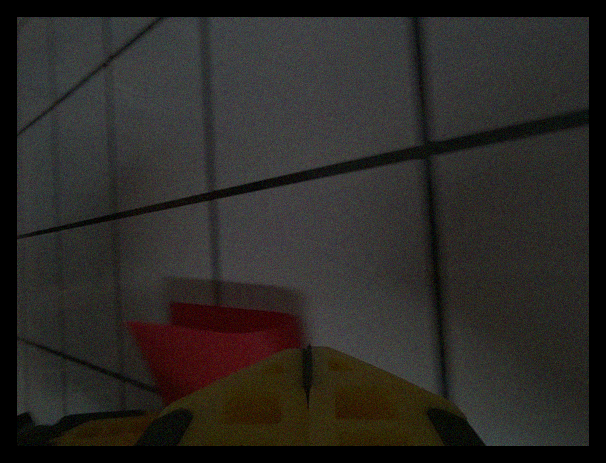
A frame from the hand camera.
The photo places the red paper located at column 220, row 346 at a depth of fifteen centimetres.
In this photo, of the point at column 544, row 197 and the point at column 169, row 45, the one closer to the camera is the point at column 544, row 197.
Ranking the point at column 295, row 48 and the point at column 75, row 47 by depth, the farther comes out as the point at column 75, row 47.
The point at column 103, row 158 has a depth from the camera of twenty-four centimetres.
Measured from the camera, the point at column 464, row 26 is ten centimetres away.
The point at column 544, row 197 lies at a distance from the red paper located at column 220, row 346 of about thirteen centimetres.
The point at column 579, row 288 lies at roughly nine centimetres from the camera.
